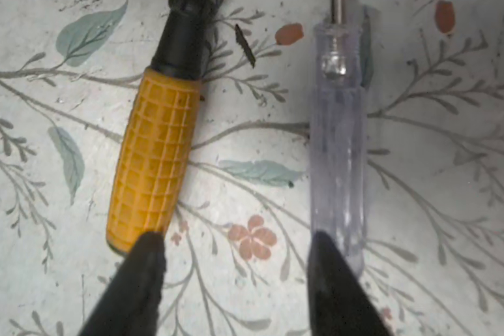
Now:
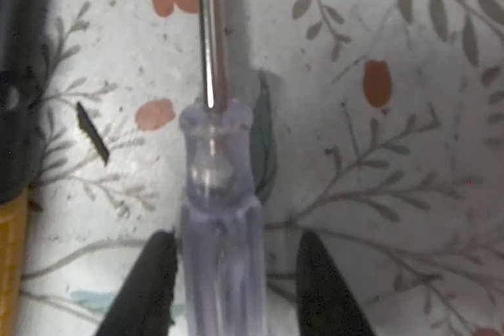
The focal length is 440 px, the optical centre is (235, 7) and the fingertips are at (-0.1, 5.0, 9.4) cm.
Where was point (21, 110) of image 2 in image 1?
[204, 23]
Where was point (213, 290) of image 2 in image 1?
[333, 143]
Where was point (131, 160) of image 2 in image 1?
[270, 65]
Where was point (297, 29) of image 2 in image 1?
out of view
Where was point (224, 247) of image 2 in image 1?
[342, 113]
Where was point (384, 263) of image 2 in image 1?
[446, 144]
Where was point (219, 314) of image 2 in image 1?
[336, 162]
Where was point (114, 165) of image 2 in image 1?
[258, 68]
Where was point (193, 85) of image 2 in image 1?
[317, 14]
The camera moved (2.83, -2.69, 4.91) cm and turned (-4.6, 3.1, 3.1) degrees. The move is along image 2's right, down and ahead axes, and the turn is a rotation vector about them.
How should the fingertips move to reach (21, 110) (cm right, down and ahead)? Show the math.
Same point in image 1: (204, 23)
Lens distortion: small
Corrected for the turn = (204, 23) rotated by (4.6, -3.1, -3.1) degrees = (180, -10)
Disparity in x = 180 - 21 = 159 px
Pixels from centre = 180 - 235 = -55 px
Depth = (focal length · move right - pixels from centre · move ahead) / disparity = (440 · 2.83 - (-55) · 4.91) / 159 = (1245.2 - (-270.05)) / 159 = 1515.25 / 159 = 9.5 cm
Right of the camera = (x - centre x) · depth / focal length = (21 - 235) · 9.5 / 440 = -4.6 cm
Down from the camera = (y - centre y) · depth / focal length = (110 - 7) · 9.5 / 440 = 2.2 cm
From the fingertips = (right, down, depth) - fingertips = (-4.6, 2.2, 9.5) - (-0.1, 5.0, 9.4) = (-4.5, -2.8, 0.1) cm
Between the fingers? no
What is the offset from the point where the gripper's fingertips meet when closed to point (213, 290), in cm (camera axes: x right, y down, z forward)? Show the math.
Same point in image 1: (333, 143)
Lens distortion: small
Corrected for the turn = (333, 143) rotated by (4.6, -3.1, -3.1) degrees = (313, 99)
Disparity in y = 99 - 290 = -191 px
Pixels from centre = 99 - 7 = 92 px
Depth = (focal length · move down - pixels from centre · move ahead) / disparity = (440 · (-2.69) - 92 · 4.91) / (-191) = (-1183.6 - 451.72) / (-191) = -1635.32 / (-191) = 8.6 cm
Right of the camera ≈ -0.4 cm
Down from the camera ≈ 5.1 cm
From the fingertips = (right, down, depth) - fingertips = (-0.4, 5.1, 8.6) - (-0.1, 5.0, 9.4) = (-0.3, 0.1, -0.8) cm
Between the fingers? yes
